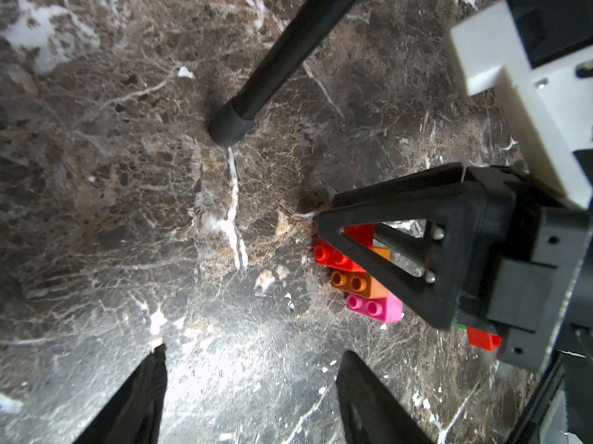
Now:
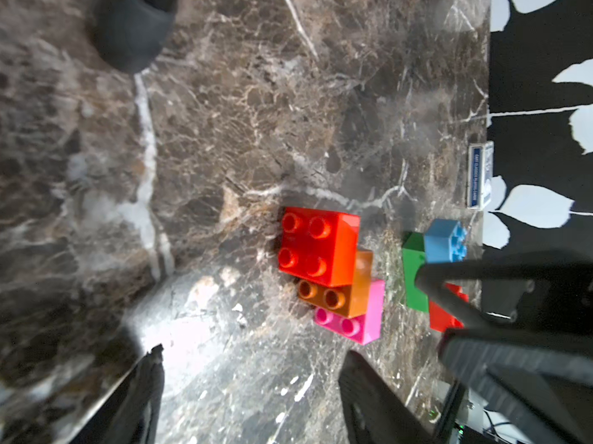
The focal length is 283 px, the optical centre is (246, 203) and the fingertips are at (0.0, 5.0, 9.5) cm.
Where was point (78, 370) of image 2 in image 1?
[195, 316]
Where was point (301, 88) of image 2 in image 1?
[332, 141]
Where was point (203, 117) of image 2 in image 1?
[265, 167]
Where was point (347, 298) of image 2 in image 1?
[368, 284]
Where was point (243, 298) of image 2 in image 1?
[292, 290]
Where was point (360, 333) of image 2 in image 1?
[383, 314]
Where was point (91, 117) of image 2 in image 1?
[206, 172]
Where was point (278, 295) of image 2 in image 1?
[318, 292]
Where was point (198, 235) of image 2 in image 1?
[262, 242]
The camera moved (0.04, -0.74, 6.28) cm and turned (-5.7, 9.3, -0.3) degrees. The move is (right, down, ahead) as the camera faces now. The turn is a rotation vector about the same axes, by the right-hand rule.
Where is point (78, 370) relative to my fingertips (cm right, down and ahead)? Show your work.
In image 1: (195, 316)
Lens distortion: small
Without the rotation = (195, 316) rotated by (5.7, -9.3, 0.3) degrees = (148, 288)
Shift in y = 288 - 370 = -82 px
Pixels from centre = 288 - 203 = 85 px
Depth = (focal length · move down - pixels from centre · move ahead) / shift = (283 · (-0.74) - 85 · 6.28) / (-82) = (-209.42 - 533.8) / (-82) = -743.22 / (-82) = 9.1 cm
Right of the camera ≈ -5.4 cm
Down from the camera ≈ 5.0 cm
From the fingertips = (right, down, depth) - fingertips = (-5.4, 5.0, 9.1) - (0.0, 5.0, 9.5) = (-5.4, 0.0, -0.4) cm
Between the fingers? no
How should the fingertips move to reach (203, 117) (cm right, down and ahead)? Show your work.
In image 1: (265, 167)
Lens distortion: small, but non-square pixels can throw off triangulation
Depth by eye ≈ 11.3 cm
Right of the camera ≈ -1.7 cm
Down from the camera ≈ -3.2 cm
From the fingertips = (right, down, depth) - fingertips = (-1.7, -3.2, 11.3) - (0.0, 5.0, 9.5) = (-1.7, -8.2, 1.8) cm
Between the fingers? no
